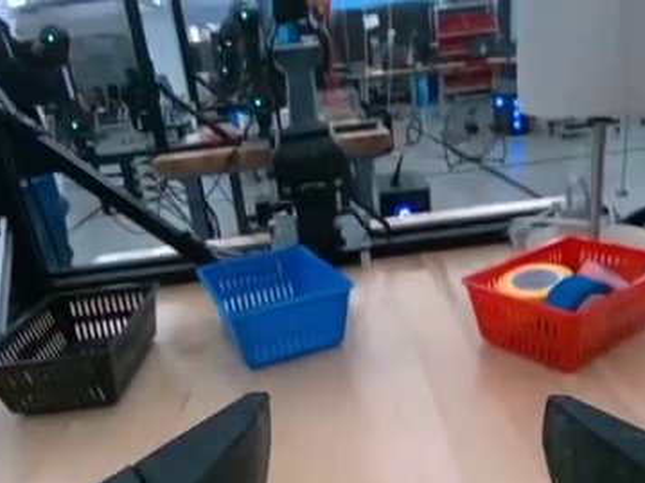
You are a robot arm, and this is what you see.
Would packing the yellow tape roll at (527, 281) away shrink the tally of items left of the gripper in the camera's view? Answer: No
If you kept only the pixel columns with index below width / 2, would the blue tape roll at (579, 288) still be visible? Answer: No
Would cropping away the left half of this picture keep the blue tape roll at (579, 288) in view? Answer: Yes
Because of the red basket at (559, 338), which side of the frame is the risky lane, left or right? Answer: Right
